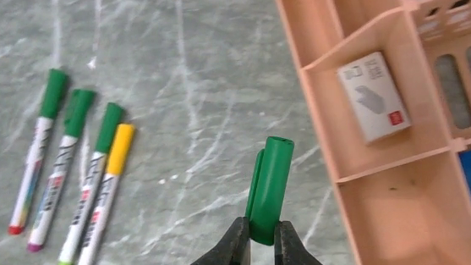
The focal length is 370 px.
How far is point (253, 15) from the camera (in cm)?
29.6
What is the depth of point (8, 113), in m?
0.312
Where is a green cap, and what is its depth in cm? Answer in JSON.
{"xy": [55, 91], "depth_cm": 29.9}
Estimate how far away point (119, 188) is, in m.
0.302
